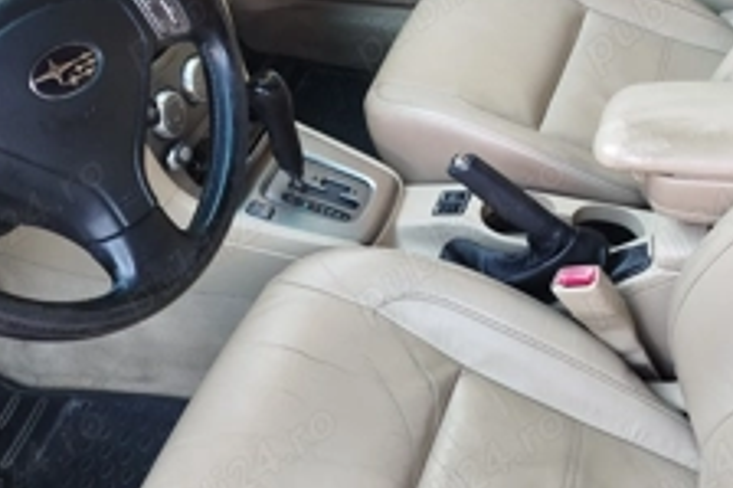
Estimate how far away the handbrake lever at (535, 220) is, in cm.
97.6
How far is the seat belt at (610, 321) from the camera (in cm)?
95.2
